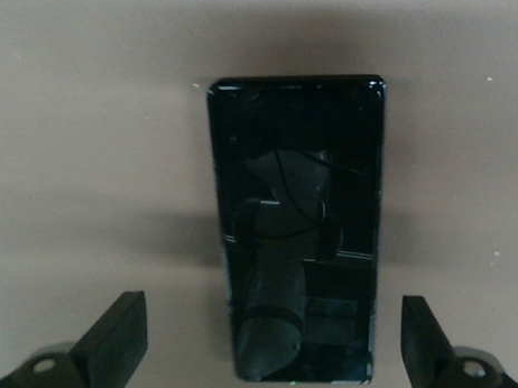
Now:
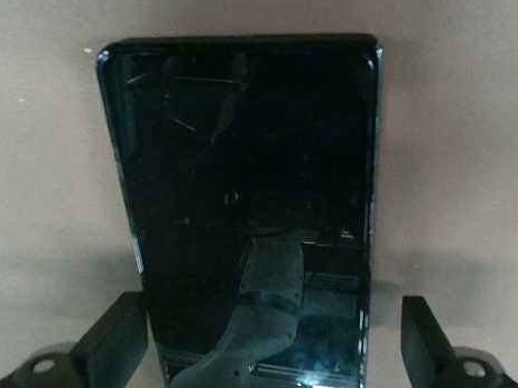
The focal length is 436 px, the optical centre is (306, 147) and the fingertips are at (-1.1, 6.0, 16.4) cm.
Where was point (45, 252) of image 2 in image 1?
[147, 216]
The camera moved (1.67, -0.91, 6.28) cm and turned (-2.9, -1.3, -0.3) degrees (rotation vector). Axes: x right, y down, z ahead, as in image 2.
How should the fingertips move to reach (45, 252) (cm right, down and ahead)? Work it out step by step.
Match in image 1: (147, 216)
Lens distortion: small
Without the rotation = (147, 216) rotated by (2.9, 1.3, 0.3) degrees = (159, 192)
Parallax in x = 159 - 45 = 114 px
Pixels from centre = 159 - 306 = -147 px
Depth = (focal length * move right - pixels from centre * move ahead) / parallax = (436 * 1.67 - (-147) * 6.28) / 114 = (728.12 - (-923.16)) / 114 = 1651.28 / 114 = 14.5 cm
Right of the camera ≈ -8.8 cm
Down from the camera ≈ 3.6 cm
From the fingertips = (right, down, depth) - fingertips = (-8.8, 3.6, 14.5) - (-1.1, 6.0, 16.4) = (-7.7, -2.4, -1.9) cm
Between the fingers? no
